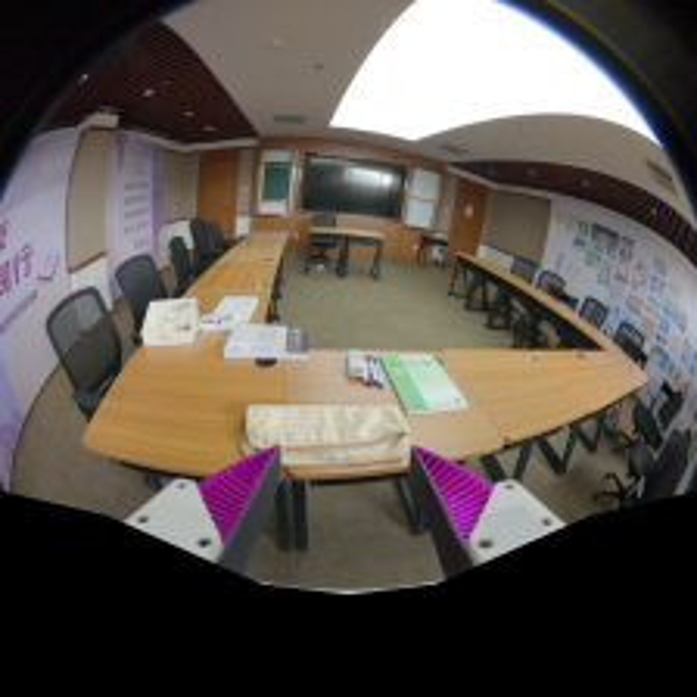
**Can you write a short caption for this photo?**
A robot gripper faces a meeting room with long tables, office chairs and a big screen on the far wall.

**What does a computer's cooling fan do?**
It moves air through the computer to carry heat away from its parts.

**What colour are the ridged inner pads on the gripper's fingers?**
The ridged pads are bright magenta.

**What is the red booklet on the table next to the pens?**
The booklet is green, not red.

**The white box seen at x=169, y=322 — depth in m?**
The depth at the white box seen at x=169, y=322 is 0.85 m.

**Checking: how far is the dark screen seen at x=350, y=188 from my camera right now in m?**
The dark screen seen at x=350, y=188 sits 5.16 m from the camera.

